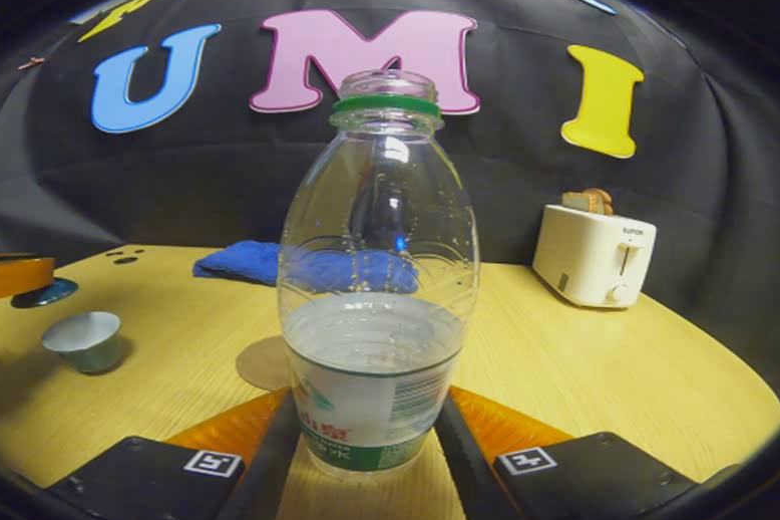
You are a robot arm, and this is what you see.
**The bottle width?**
To fit around the bottle, the fingers should spread 6.1 centimeters.

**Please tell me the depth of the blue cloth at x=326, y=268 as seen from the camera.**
Looking through the camera, the blue cloth at x=326, y=268 is about 9.0 centimeters away.

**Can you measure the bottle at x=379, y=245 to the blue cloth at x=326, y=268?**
Between the bottle at x=379, y=245 and the blue cloth at x=326, y=268, the distance is 1.6 centimeters.

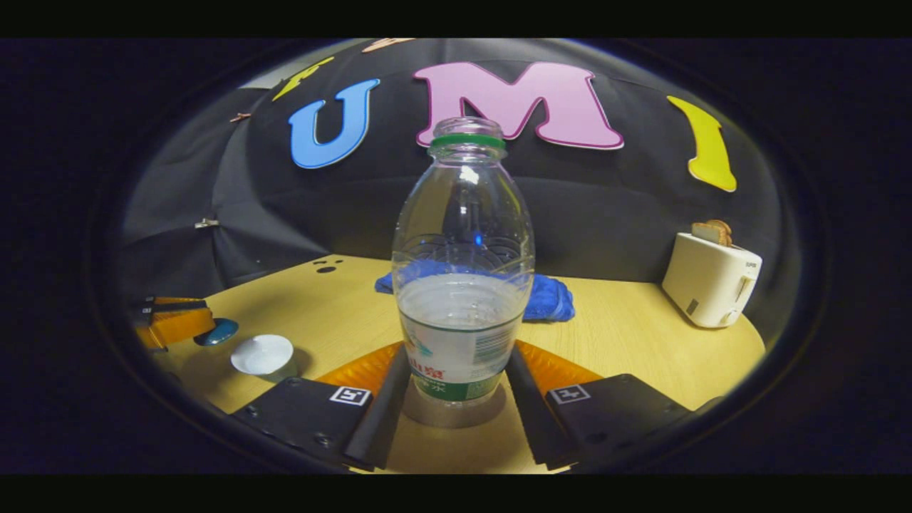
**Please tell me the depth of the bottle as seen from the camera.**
Looking through the camera, the bottle is about 8.5 centimeters away.

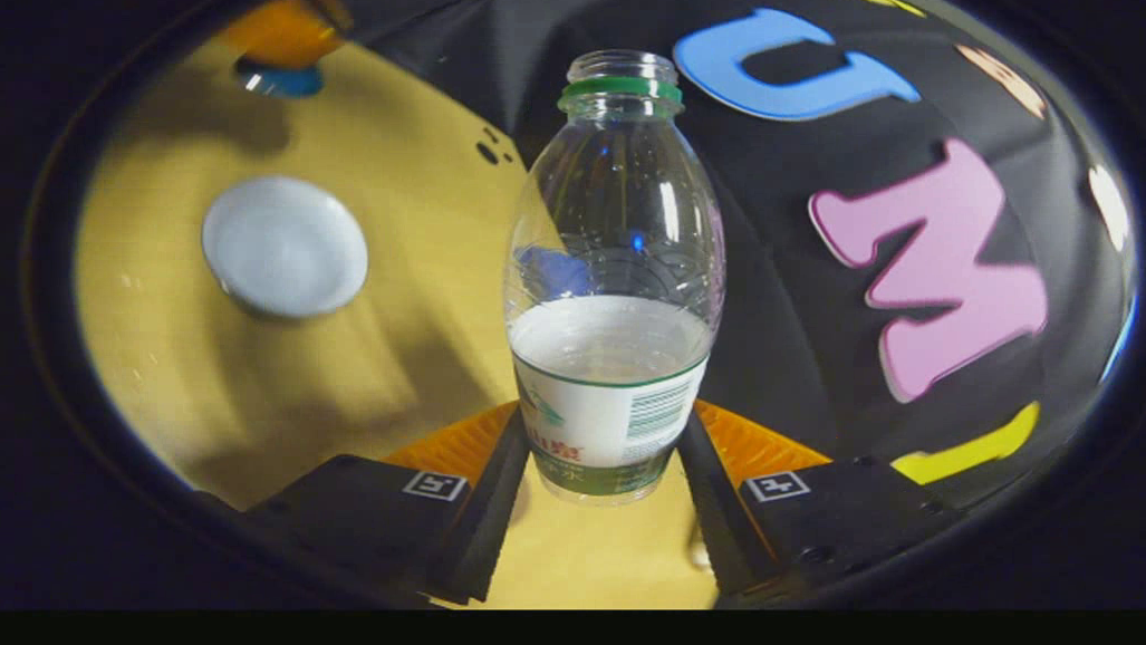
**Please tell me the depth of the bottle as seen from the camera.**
Looking through the camera, the bottle is about 8.7 centimeters away.

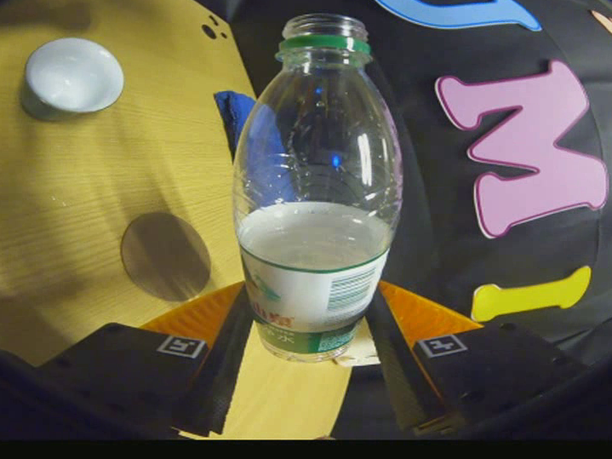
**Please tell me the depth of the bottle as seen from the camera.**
Looking through the camera, the bottle is about 8.5 centimeters away.

